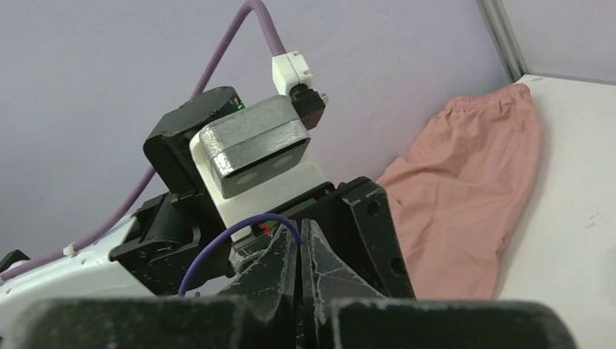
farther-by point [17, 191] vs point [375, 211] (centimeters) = 41.7
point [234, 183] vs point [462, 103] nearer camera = point [234, 183]
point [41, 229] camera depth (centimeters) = 64.5
